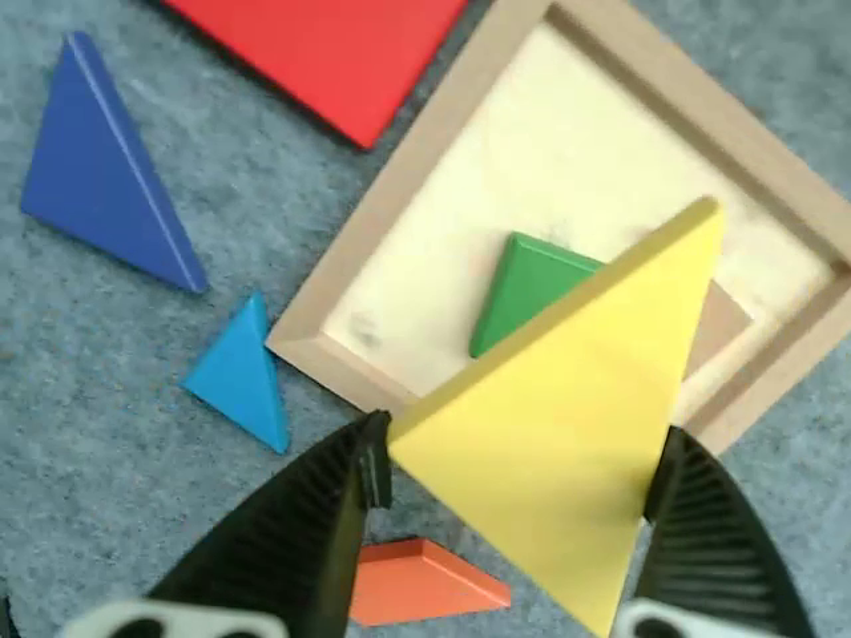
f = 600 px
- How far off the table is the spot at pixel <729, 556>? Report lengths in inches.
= 4
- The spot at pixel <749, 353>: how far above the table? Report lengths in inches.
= 0
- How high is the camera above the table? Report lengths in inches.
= 6
